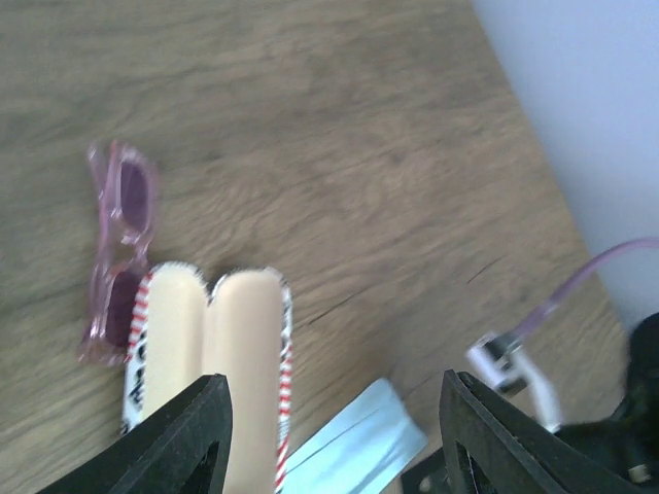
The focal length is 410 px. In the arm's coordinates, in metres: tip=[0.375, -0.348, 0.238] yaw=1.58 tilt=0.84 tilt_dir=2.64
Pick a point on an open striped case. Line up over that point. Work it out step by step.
Open striped case: at (211, 351)
Going straight down, the gripper lands at: (185, 375)
Offset right in the picture ≈ 0.017 m
Offset up in the picture ≈ 0.017 m
Picture right, in the arm's axes = (cos(yaw), sin(yaw)) = (cos(1.58), sin(1.58)) = (-0.009, 1.000)
Picture up, in the arm's axes = (-sin(yaw), cos(yaw)) = (-1.000, -0.009)
Move = offset right * picture right + offset up * picture up = 0.017 * (-0.009, 1.000) + 0.017 * (-1.000, -0.009) = (-0.017, 0.017) m
Target = tip + move = (0.375, -0.348) + (-0.017, 0.017) = (0.358, -0.331) m
Length of the move = sqrt((-0.017)^2 + 0.017^2) = 0.024 m
Lined up already (within 0.02 m)? 0.024 >= 0.02, so no
